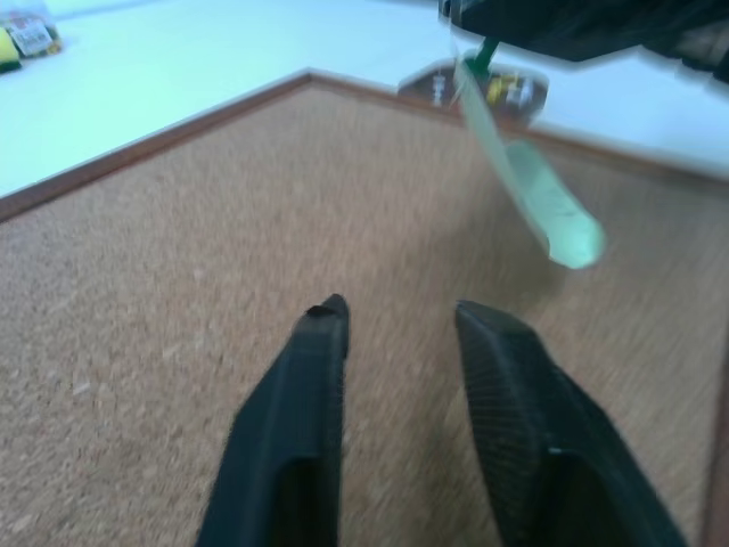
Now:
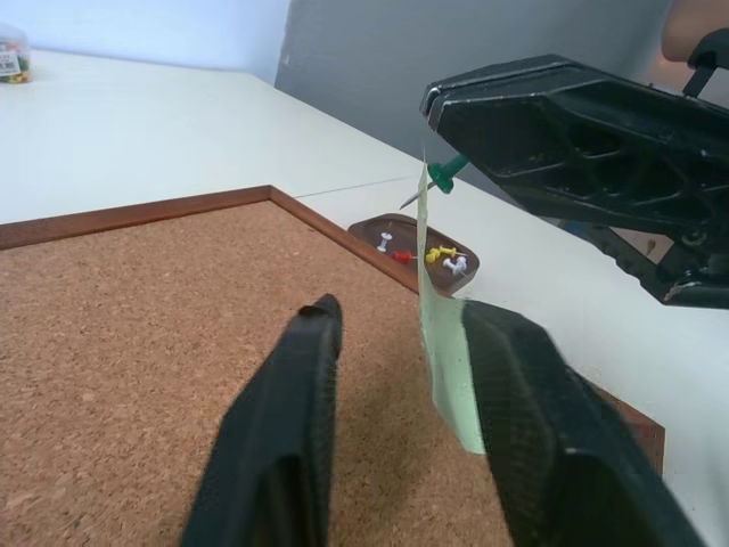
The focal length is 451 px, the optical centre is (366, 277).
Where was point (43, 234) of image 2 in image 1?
[118, 165]
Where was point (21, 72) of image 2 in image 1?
[53, 41]
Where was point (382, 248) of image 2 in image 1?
[437, 102]
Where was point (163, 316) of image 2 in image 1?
[241, 205]
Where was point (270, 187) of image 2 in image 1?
[308, 69]
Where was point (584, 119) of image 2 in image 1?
moved
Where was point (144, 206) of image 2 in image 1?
[196, 121]
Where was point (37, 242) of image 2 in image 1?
[115, 173]
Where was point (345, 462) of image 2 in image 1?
[441, 286]
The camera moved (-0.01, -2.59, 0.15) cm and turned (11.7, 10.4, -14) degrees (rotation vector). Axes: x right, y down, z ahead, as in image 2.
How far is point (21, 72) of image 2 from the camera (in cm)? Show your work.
Same point in image 1: (53, 41)
Lens distortion: too large to triangulate
Depth by eye: about 40.6 cm
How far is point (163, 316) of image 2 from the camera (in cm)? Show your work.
Same point in image 1: (241, 205)
Lens distortion: small
Corrected for the turn = (241, 205) rotated by (-11.7, -10.4, 14) degrees = (163, 256)
Shift in y = 256 - 316 = -60 px
Pixels from centre = 256 - 277 = -21 px
Depth = (focal length * move down - pixels from centre * move ahead) / shift = (451 * (-2.59) - (-21) * 0.15) / (-60) = (-1168.09 - (-3.15)) / (-60) = -1164.94 / (-60) = 19.4 cm
